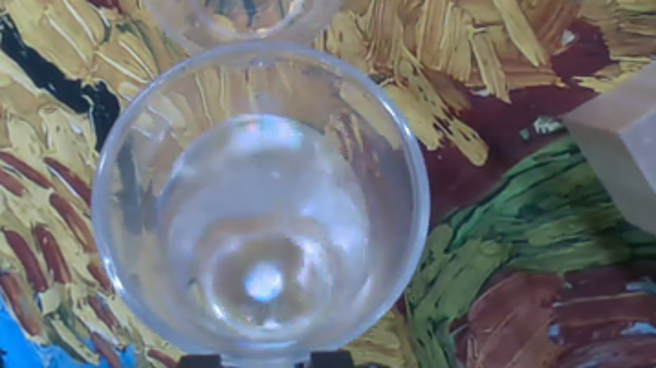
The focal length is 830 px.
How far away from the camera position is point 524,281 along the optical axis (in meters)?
0.398

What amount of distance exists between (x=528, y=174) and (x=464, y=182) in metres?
0.030

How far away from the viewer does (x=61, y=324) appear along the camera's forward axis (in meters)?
0.380

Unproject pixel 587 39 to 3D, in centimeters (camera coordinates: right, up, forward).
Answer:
(11.8, 6.6, 38.1)

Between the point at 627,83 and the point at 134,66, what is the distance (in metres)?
0.221

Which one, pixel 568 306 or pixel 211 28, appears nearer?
pixel 211 28

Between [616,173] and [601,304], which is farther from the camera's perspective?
[601,304]

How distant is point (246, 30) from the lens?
1.180 ft

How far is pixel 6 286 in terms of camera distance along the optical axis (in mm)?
374

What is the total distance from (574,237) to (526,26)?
99 mm

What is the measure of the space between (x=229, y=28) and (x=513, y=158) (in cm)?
14.3

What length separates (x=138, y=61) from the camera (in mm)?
364

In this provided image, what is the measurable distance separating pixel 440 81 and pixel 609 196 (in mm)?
97

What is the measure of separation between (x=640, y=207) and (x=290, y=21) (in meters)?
0.170

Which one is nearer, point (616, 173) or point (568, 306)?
point (616, 173)

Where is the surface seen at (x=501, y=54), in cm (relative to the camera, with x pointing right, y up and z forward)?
(7.9, 5.9, 37.9)

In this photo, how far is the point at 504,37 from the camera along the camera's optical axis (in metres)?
0.378

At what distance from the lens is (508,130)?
1.264 ft

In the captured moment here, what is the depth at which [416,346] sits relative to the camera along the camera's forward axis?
1.308 feet

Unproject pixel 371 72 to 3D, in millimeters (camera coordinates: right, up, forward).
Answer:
(19, 50, 371)

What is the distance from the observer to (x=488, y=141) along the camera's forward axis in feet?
1.260
